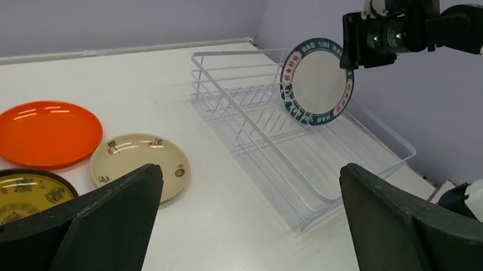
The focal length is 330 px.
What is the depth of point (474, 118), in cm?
74.2
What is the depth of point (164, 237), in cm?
45.3
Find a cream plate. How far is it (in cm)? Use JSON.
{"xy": [126, 151], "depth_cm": 54.2}
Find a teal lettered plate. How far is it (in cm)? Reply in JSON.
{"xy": [317, 89], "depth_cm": 75.6}
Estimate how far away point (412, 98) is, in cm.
82.3
